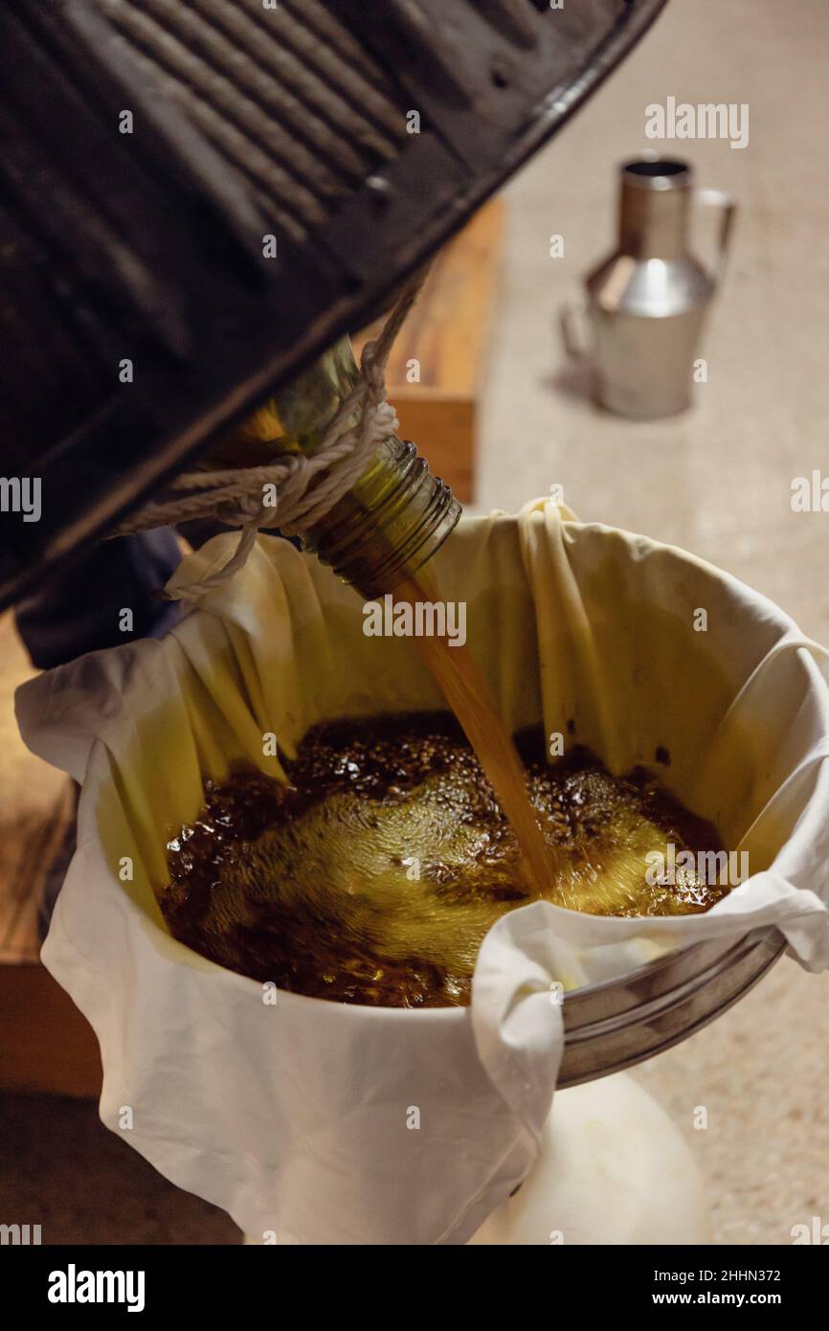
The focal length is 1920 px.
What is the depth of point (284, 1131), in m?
0.70
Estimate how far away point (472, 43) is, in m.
0.59
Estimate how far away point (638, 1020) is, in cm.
66.5
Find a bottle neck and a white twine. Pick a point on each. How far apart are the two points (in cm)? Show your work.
Bottle neck: at (374, 501), depth ≈ 71.3 cm
White twine: at (289, 471), depth ≈ 66.0 cm
Difference across the image ≈ 2.9 cm
Depth difference = 71.3 − 66.0 = 5.3 cm
Straight-line distance = √(difference across the image² + depth difference²) = √(2.9² + 5.3²) = 6.0 cm
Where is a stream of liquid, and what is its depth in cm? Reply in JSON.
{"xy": [484, 736], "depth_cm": 80.1}
